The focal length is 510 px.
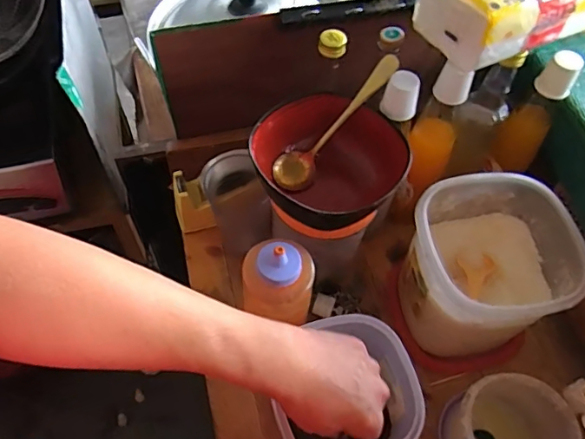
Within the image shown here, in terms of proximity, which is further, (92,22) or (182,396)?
(182,396)

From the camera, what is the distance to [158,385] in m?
1.418

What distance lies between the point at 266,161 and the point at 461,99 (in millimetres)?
227

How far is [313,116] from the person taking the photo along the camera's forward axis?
1.841 ft

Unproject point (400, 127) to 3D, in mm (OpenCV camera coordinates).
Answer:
(120, -101, 563)

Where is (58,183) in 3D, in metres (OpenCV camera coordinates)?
(-0.392, -0.060, 0.854)

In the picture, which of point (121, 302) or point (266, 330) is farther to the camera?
point (266, 330)

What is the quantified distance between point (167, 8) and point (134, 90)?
0.958ft

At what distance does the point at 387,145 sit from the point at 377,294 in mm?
236

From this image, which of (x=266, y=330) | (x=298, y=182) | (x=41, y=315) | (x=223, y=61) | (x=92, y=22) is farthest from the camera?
(x=92, y=22)

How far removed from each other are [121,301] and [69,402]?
3.890 feet

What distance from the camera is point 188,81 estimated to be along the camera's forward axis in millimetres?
637

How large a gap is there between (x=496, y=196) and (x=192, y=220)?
1.322 feet

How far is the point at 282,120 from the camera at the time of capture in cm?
55.3

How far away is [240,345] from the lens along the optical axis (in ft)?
1.260

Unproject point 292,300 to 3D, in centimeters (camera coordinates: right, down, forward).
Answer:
(0.0, 7.6, 47.8)

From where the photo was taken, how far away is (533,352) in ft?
2.192

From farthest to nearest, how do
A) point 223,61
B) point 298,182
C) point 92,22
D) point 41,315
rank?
point 92,22 → point 223,61 → point 298,182 → point 41,315

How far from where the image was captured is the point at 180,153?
69.4 cm

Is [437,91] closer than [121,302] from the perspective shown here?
No

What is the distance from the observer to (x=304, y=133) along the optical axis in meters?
0.567

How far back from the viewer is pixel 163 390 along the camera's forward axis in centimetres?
141.1

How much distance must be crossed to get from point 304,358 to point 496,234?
350mm
